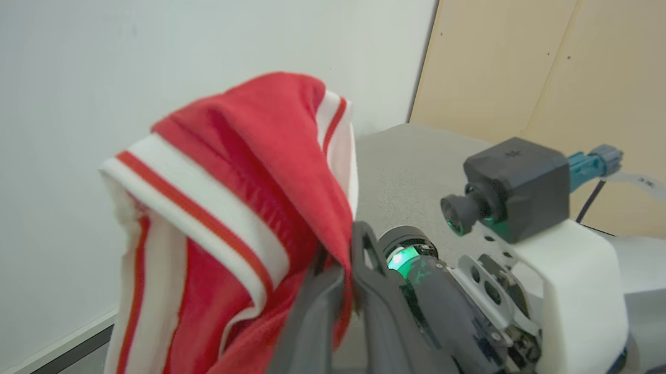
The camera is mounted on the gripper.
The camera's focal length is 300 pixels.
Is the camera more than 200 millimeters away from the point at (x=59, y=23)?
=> Yes.
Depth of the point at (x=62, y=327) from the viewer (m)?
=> It's roughly 0.529 meters from the lens.
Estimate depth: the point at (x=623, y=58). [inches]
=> 40.2 inches from the camera.
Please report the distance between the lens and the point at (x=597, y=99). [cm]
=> That's 114.1 centimeters.
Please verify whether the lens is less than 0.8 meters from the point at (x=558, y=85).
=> No.
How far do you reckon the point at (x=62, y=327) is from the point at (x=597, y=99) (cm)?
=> ~174.9 centimeters
